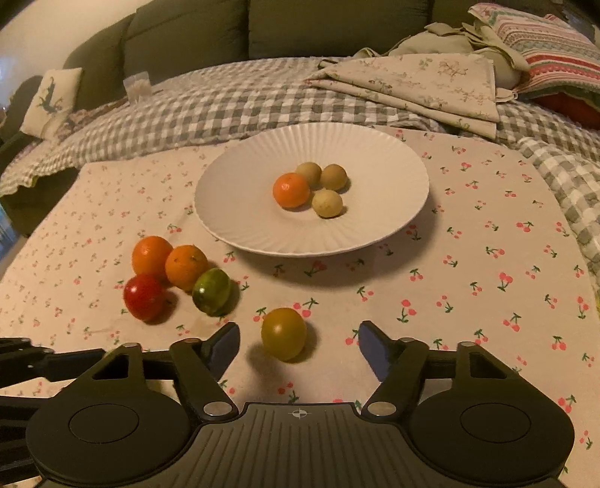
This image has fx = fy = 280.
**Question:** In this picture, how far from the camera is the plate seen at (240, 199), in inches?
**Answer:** 10.2

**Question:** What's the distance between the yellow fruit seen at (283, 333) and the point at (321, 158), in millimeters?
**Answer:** 210

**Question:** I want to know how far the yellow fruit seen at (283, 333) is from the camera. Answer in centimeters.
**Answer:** 16.1

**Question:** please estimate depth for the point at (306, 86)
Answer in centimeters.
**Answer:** 39.4

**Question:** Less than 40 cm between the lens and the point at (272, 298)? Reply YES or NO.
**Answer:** YES

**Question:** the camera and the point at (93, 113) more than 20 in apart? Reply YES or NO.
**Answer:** YES

